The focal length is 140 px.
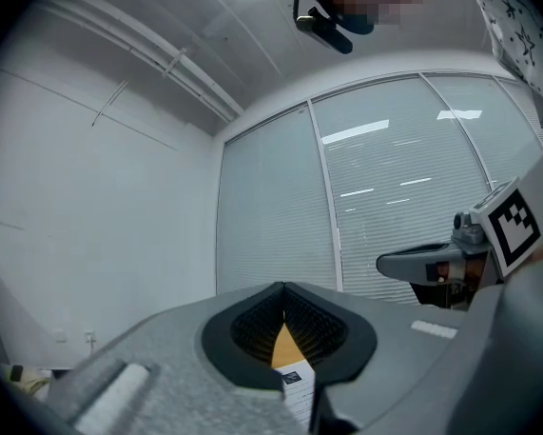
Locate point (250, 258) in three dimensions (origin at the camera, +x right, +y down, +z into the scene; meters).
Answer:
(-0.167, 0.323, 1.111)

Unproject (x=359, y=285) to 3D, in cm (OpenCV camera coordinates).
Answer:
(48.8, 38.3, 67.8)

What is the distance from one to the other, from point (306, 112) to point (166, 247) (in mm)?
1731

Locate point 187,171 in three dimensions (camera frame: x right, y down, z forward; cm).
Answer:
(-92.5, -49.5, 143.3)

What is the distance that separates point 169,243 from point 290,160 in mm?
1269

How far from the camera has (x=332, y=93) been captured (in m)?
0.978

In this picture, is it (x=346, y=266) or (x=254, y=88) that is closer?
(x=346, y=266)

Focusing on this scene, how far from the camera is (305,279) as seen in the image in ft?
2.792

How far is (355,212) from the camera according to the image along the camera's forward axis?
2.522ft

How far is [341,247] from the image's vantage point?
0.775 metres

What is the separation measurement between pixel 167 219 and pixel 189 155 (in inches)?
31.08

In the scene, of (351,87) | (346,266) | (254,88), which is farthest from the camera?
(254,88)

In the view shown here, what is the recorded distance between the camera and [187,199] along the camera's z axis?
1.385 meters

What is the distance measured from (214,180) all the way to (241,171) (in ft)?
1.282

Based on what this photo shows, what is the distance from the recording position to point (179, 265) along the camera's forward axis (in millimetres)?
1169

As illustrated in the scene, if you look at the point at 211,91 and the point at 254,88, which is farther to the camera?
the point at 254,88

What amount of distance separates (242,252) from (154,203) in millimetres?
911

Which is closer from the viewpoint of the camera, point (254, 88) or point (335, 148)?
point (335, 148)

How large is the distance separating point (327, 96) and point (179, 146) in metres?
1.617

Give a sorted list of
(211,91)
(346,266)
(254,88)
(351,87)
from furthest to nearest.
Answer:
(254,88)
(211,91)
(351,87)
(346,266)

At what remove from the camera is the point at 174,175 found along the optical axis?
1.301 metres

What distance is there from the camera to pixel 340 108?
92.0cm

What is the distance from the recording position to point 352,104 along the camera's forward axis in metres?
0.871
